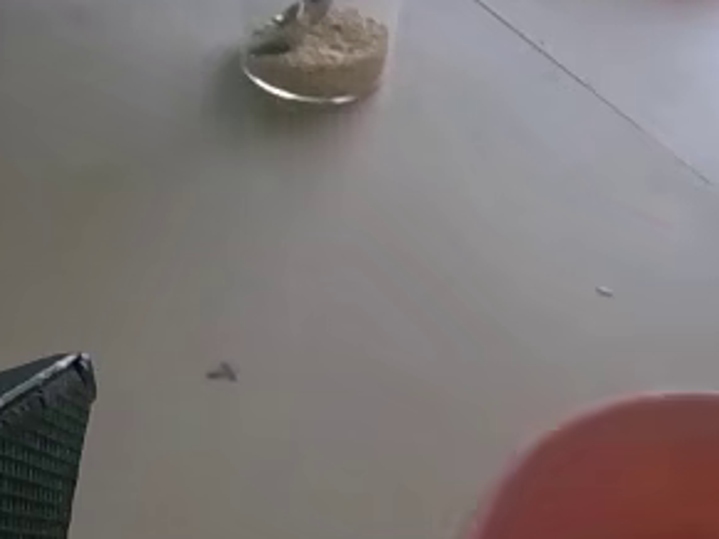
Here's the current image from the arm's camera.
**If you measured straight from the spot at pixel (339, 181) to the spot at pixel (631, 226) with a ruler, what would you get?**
That's roughly 10.4 centimetres.

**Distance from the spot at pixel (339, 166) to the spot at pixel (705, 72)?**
Best guess: 19.0 centimetres.

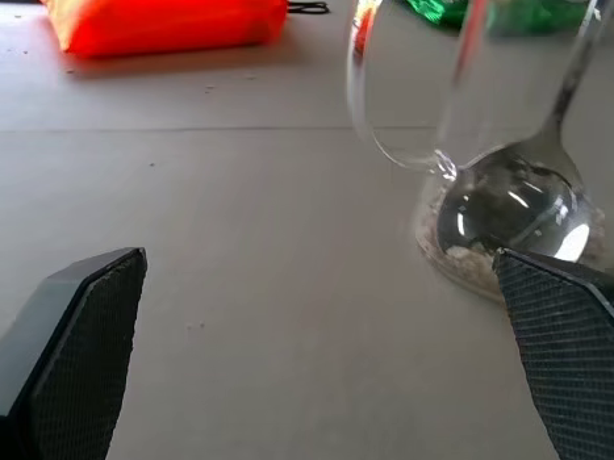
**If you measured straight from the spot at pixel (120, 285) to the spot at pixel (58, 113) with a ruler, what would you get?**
That's roughly 16.8 centimetres.

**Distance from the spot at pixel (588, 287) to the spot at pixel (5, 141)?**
Best guess: 20.4 centimetres.

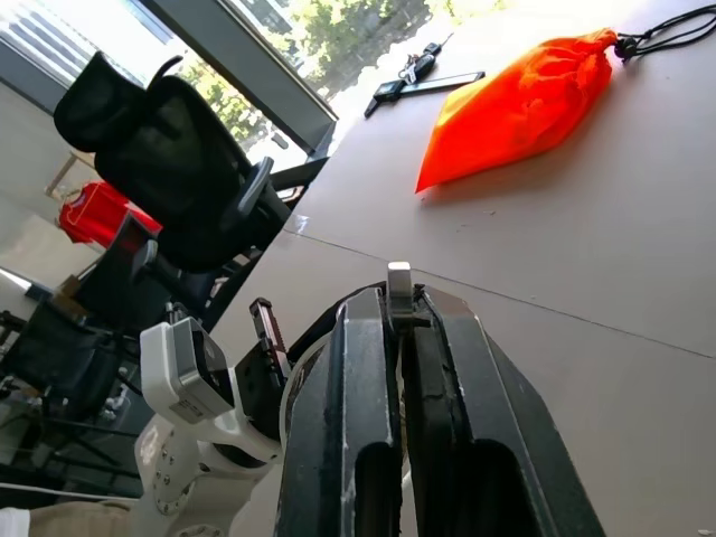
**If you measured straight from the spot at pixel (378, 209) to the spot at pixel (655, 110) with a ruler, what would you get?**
That's roughly 29.1 centimetres.

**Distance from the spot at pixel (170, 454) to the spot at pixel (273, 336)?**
Best guess: 9.2 centimetres.

